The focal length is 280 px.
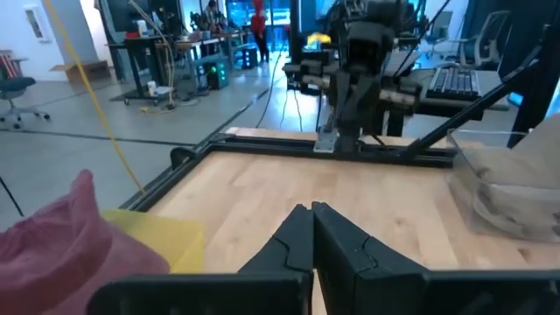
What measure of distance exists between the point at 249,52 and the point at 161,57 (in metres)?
1.793

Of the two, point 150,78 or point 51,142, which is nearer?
point 51,142

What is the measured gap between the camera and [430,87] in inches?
38.11

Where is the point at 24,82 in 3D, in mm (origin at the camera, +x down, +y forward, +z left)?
(-1068, 3846, 3531)

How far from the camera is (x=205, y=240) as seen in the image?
46.9cm

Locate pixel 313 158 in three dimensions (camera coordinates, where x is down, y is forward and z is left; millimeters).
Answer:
(-4, 721, -80)

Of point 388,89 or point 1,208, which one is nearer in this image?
point 388,89

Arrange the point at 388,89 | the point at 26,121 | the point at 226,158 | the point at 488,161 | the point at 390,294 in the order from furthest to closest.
1. the point at 26,121
2. the point at 226,158
3. the point at 488,161
4. the point at 388,89
5. the point at 390,294

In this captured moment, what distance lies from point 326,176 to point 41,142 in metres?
3.870

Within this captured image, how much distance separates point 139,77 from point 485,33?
531.1cm

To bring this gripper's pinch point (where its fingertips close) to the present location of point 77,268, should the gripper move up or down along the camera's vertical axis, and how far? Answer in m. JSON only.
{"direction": "down", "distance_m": 0.086}

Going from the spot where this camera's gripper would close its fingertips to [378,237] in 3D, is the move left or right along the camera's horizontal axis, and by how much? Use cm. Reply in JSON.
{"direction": "right", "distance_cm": 14.6}

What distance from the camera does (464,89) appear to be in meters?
0.920

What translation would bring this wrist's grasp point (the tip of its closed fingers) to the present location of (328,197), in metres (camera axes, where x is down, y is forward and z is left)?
(0.054, 0.457, -0.082)

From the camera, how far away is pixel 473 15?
4.395 m

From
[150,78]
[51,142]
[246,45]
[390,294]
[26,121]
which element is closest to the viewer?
[390,294]

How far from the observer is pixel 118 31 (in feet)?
13.229

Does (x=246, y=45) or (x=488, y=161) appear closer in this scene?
(x=488, y=161)

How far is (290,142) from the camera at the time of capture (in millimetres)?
780

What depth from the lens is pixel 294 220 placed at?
0.087 meters

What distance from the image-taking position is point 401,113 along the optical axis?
416 millimetres

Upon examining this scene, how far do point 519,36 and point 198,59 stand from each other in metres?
4.602

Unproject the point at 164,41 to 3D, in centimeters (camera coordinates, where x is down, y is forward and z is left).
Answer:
(-180.6, 427.3, 179.6)

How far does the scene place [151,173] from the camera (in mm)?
2475

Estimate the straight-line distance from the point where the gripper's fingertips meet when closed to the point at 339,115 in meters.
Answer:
0.301

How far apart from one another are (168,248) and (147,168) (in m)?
2.413

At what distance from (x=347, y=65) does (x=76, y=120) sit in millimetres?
4547
